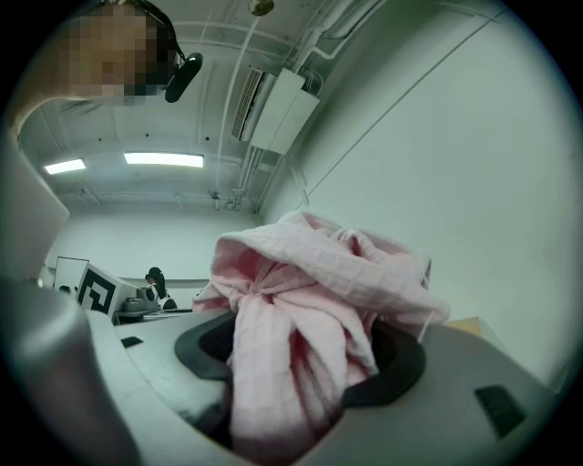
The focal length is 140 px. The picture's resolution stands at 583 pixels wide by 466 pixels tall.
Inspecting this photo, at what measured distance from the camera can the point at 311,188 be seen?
5.280 feet

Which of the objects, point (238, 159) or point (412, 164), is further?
point (238, 159)

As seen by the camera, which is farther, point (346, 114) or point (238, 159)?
point (238, 159)

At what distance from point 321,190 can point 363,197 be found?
0.545m

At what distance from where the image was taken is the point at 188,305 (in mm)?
2141

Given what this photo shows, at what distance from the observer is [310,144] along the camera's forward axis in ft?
5.360

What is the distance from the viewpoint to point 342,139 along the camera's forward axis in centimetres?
115.1

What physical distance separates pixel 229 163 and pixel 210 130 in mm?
636

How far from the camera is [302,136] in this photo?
1.788 metres

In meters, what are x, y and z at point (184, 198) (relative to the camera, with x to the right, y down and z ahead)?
(-2.304, -0.786, 2.440)

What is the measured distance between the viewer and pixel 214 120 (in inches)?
62.55

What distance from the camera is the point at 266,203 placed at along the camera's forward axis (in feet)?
9.838

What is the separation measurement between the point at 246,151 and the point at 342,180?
1858 millimetres

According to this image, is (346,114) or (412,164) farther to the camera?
(346,114)

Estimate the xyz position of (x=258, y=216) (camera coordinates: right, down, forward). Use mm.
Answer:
(-875, -496, 3413)

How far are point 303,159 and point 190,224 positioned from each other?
8.637 ft

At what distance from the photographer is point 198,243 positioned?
2557 millimetres

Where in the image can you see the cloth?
[301,310]
